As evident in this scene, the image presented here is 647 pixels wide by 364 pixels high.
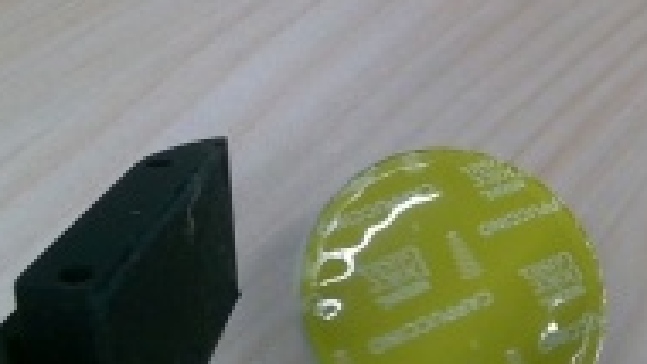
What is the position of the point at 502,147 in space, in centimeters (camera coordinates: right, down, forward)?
(4.3, -0.8, 17.5)

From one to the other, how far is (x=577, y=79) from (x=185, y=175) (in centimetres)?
12.6

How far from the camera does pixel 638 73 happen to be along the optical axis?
0.607ft

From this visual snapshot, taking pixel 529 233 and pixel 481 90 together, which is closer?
pixel 529 233

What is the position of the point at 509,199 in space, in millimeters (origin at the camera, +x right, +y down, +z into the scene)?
(32, 3, 125)

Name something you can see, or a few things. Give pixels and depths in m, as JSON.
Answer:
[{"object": "yellow-green foil capsule", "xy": [447, 297], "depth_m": 0.118}]

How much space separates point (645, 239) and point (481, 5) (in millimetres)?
75

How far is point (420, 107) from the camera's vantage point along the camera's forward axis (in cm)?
17.9

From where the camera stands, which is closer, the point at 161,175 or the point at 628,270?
the point at 161,175

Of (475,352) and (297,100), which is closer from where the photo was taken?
(475,352)

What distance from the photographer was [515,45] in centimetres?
18.8

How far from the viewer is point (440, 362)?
11.5cm

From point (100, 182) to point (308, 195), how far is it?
1.78 inches

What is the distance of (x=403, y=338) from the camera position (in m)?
0.12

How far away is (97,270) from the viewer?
7.2 cm

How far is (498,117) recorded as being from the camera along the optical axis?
17.8 centimetres

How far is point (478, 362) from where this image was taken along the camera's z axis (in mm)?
115

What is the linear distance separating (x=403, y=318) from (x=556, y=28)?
10.8 centimetres
